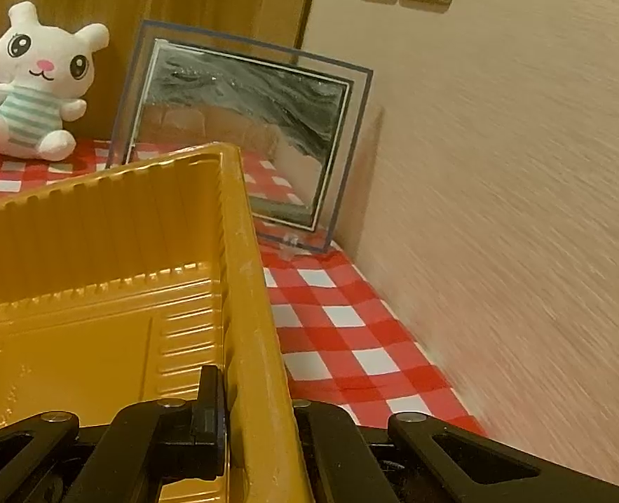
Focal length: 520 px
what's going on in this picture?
a black gripper is at the rim of a yellow plastic bin on a checked cloth, with a white stuffed animal and a clear-edged frame behind it.
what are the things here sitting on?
a red-and-white checked tablecloth
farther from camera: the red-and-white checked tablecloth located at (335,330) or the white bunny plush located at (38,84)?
white bunny plush
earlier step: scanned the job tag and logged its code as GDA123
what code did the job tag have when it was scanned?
GDA123
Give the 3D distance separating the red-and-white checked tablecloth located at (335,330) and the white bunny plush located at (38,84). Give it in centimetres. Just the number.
39.4
